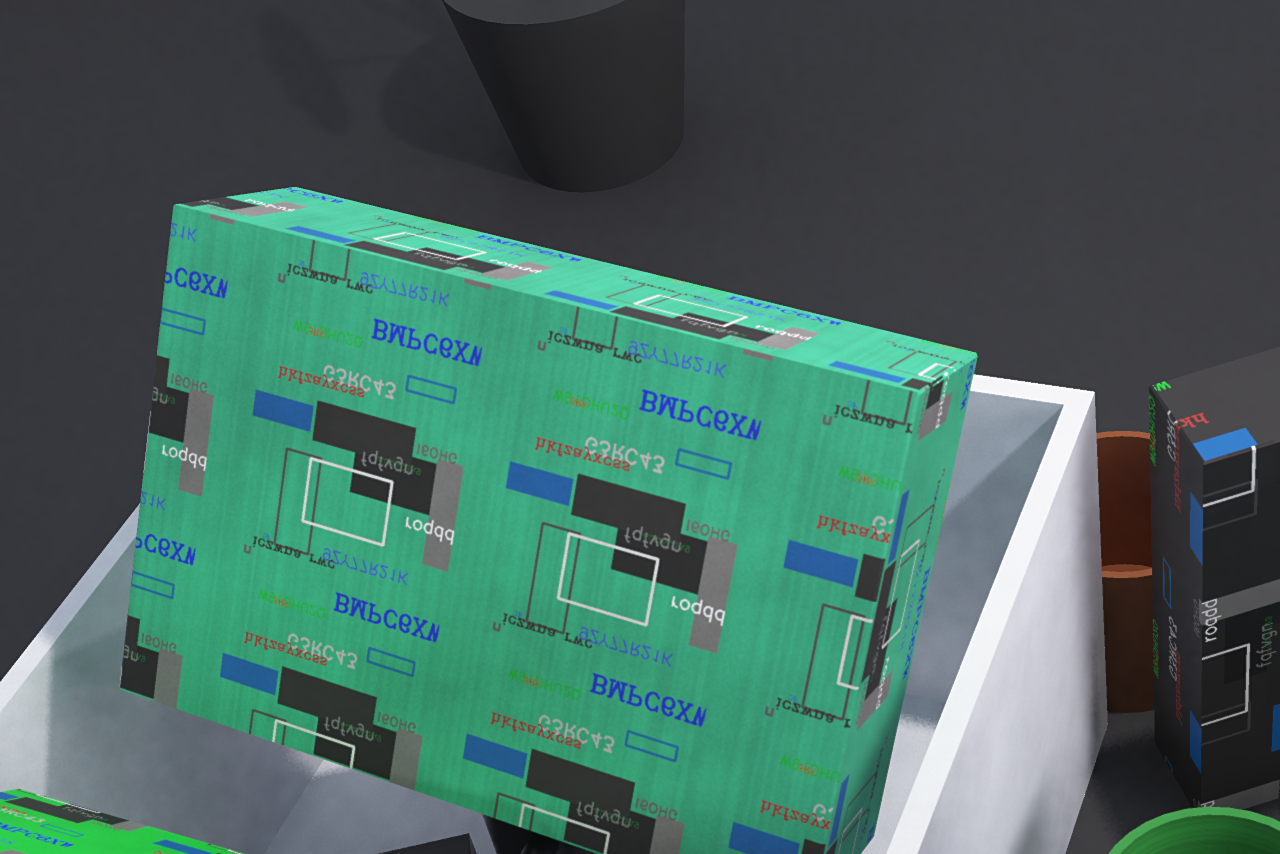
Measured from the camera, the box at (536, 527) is 58.3cm away.
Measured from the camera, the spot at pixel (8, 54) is 132.6cm away.
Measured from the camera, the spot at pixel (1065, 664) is 70.6cm away.
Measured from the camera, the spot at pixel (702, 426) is 55.9cm away.
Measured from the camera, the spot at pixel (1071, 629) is 70.6cm away.
